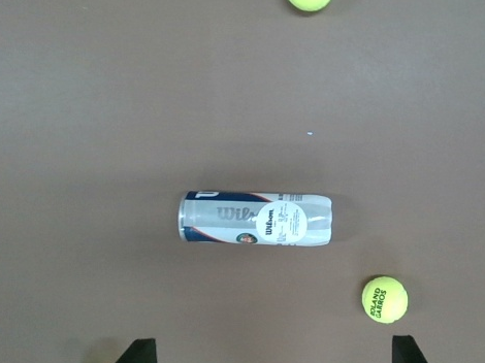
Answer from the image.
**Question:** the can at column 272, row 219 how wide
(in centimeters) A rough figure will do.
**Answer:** 7 centimeters

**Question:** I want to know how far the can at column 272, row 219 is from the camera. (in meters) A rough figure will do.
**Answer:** 0.55 meters

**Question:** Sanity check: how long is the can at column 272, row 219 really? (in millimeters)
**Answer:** 210 millimeters

